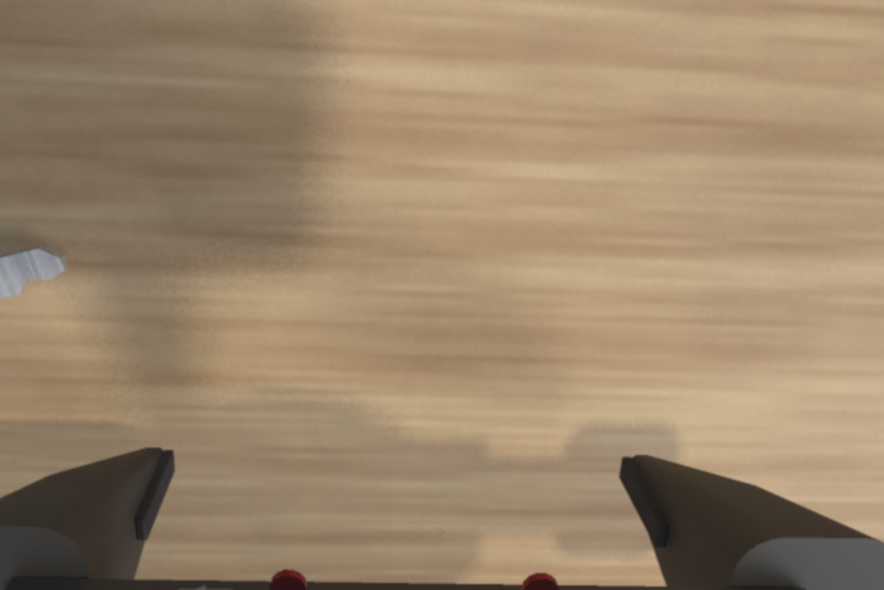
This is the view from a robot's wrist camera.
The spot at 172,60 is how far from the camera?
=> 137 millimetres
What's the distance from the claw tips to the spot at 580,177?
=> 65 millimetres
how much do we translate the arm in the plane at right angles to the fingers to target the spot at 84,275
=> 60 millimetres left, 36 millimetres up
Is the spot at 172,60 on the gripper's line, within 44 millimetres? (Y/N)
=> N
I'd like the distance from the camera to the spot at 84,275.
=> 150 millimetres
